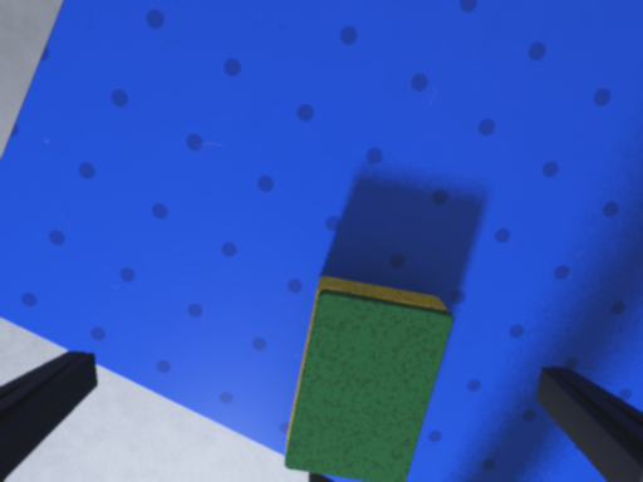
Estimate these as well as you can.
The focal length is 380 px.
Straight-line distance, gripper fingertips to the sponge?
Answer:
131mm
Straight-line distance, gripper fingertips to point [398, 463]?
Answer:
172mm
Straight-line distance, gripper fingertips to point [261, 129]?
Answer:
150mm
